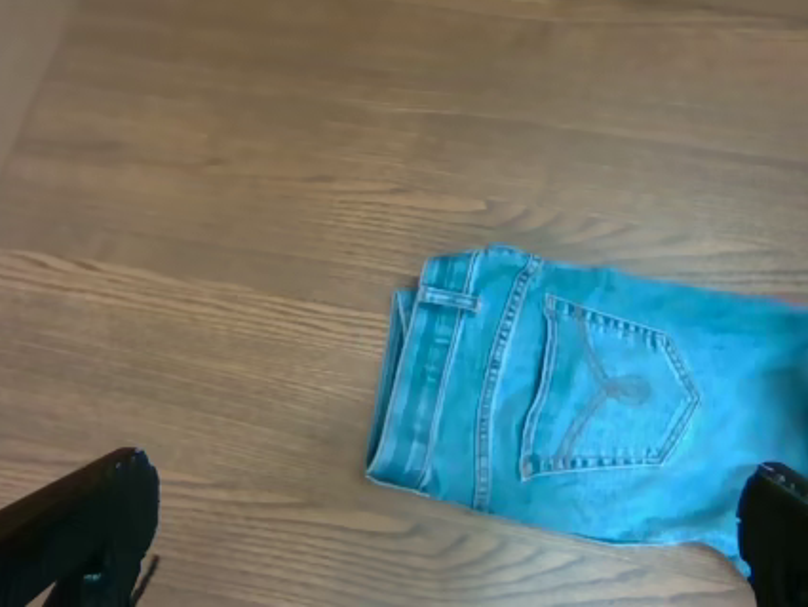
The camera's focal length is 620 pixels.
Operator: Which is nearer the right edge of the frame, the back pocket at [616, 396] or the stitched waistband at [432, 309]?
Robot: the back pocket
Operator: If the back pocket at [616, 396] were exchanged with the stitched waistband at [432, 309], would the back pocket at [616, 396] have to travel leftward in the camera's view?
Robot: yes
